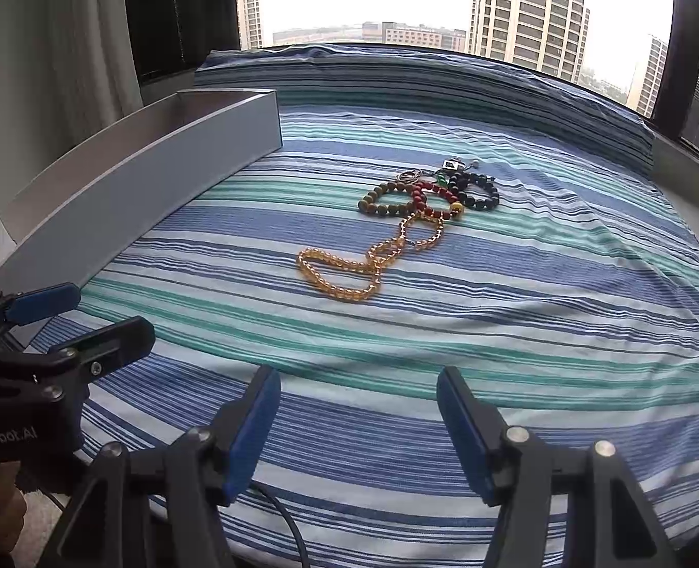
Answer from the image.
Of the point at (140, 409) and the point at (128, 229), the shallower in depth is the point at (140, 409).
The camera sees the point at (381, 488) at a depth of 16.4 cm.
Measured from the camera, the point at (464, 274) is 28.2 cm away.
The straight-line distance between the point at (128, 229) and the point at (298, 166) is 24.4 cm.
